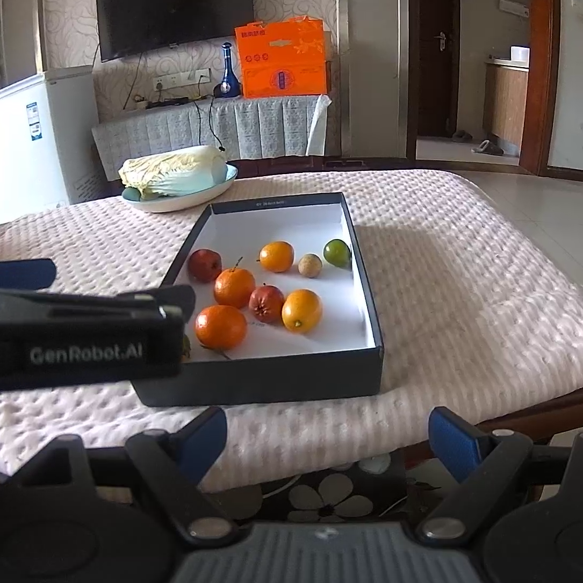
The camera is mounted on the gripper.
From this photo, how wide is the tangerine @ (x=218, y=326) in mm?
40 millimeters, roughly.
